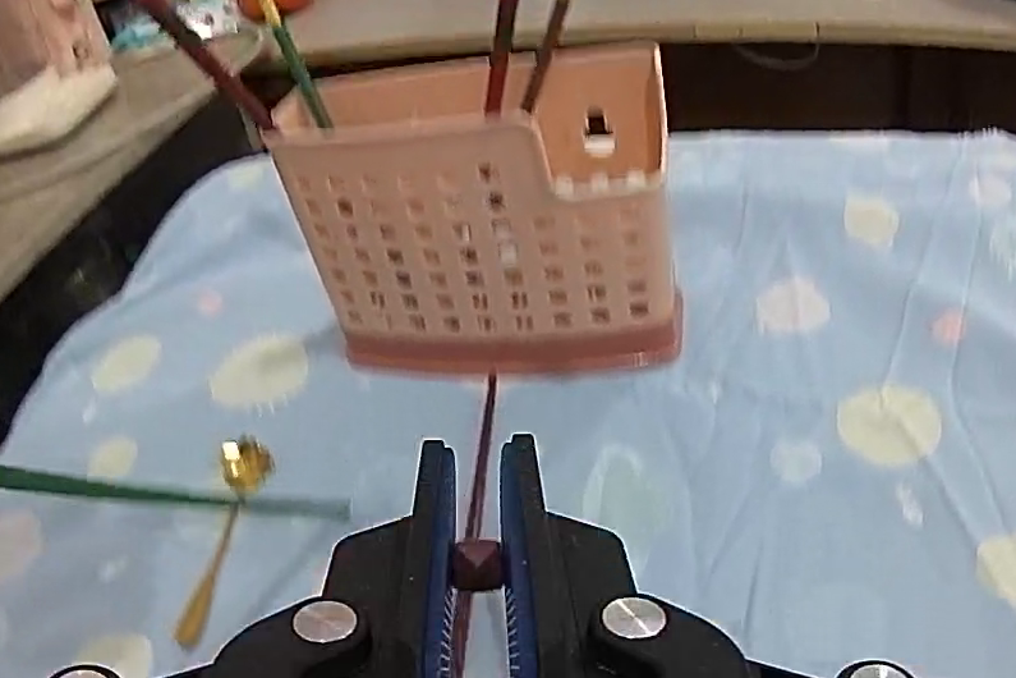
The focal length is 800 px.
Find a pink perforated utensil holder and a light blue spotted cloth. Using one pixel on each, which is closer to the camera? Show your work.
Pink perforated utensil holder: at (472, 246), depth ≈ 37.2 cm
Light blue spotted cloth: at (947, 430), depth ≈ 31.3 cm
Comparison: 31.3 < 37.2
Answer: light blue spotted cloth
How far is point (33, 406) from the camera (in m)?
0.466
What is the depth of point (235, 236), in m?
0.564
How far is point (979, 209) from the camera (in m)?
0.409
